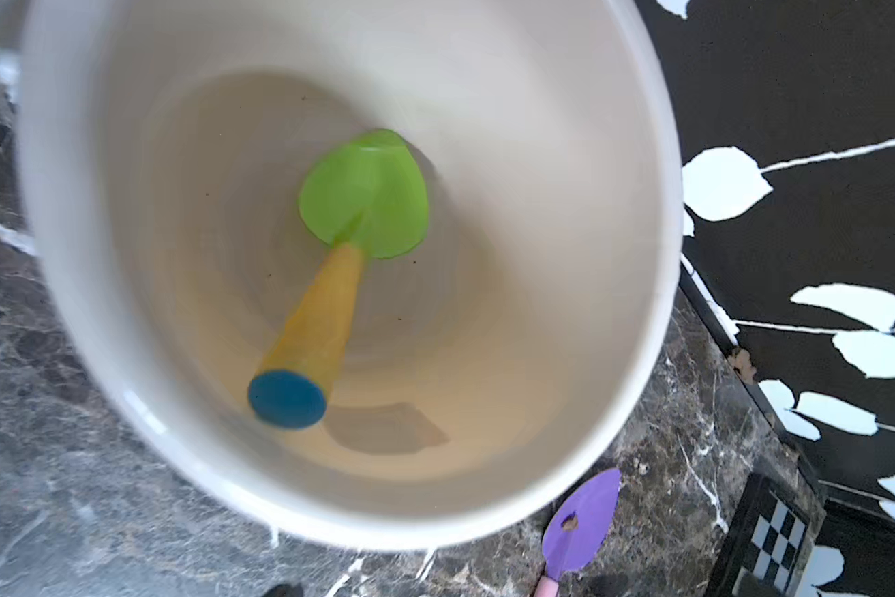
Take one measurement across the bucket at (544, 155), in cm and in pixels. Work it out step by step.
Real span ≈ 20.7 cm
Opposite edges: (36, 247), (679, 247)
Apparent span = 679 - 36 = 643 px
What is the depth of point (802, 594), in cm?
76.9
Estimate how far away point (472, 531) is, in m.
0.17
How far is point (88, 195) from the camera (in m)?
0.10
